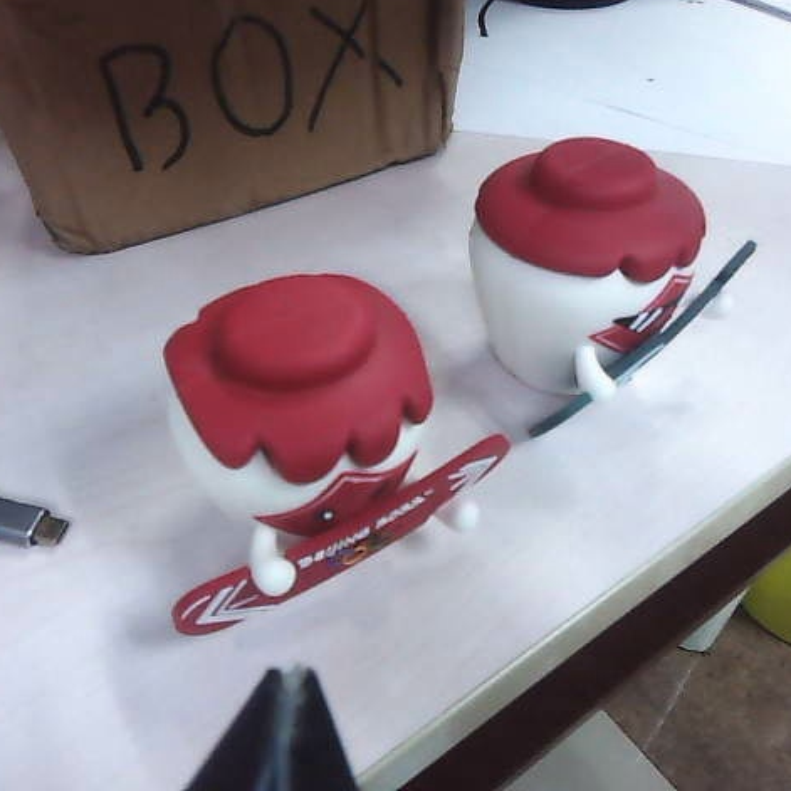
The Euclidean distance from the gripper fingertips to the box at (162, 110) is 25.2 centimeters.
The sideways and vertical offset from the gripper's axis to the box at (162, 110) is 7.1 centimeters to the left and 3.2 centimeters up.
